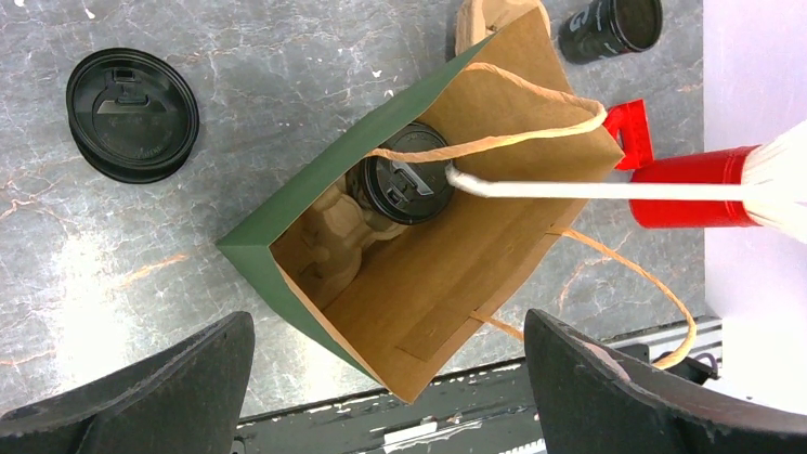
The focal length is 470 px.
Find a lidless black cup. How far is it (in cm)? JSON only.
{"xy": [616, 26], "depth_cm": 53.5}
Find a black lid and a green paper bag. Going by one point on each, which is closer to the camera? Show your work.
Black lid: at (131, 107), depth ≈ 36.6 cm
Green paper bag: at (444, 273), depth ≈ 33.0 cm
Depths: 33.0 < 36.6
Closer to the camera: green paper bag
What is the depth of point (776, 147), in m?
0.53
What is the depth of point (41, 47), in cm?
38.3
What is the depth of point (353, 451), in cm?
52.1
